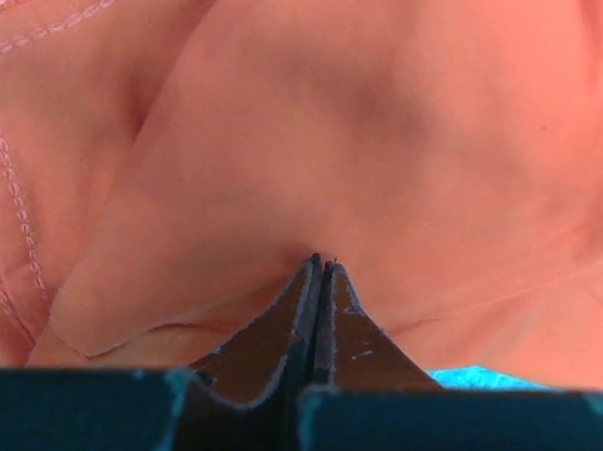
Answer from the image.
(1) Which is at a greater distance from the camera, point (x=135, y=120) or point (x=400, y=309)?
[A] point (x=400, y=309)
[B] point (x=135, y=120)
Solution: [A] point (x=400, y=309)
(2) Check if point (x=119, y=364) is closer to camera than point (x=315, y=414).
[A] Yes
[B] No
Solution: [B] No
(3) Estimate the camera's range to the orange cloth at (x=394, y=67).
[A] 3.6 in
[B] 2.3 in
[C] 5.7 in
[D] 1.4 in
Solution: [C] 5.7 in
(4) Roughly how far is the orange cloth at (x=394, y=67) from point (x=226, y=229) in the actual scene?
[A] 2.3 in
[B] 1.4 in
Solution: [A] 2.3 in
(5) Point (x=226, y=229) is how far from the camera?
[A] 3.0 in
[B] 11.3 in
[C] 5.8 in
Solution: [C] 5.8 in
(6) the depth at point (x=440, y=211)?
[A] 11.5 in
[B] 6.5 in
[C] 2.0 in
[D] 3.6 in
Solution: [B] 6.5 in
